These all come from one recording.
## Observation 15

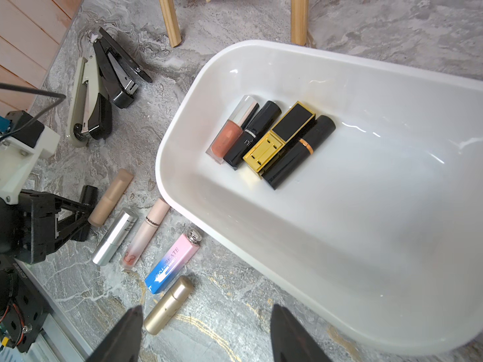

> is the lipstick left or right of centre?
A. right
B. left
A
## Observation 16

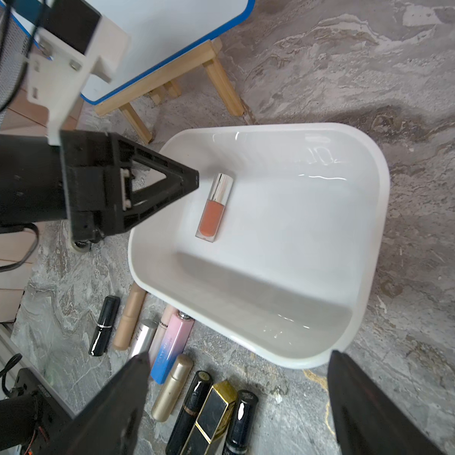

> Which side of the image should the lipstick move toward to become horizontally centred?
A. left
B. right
B
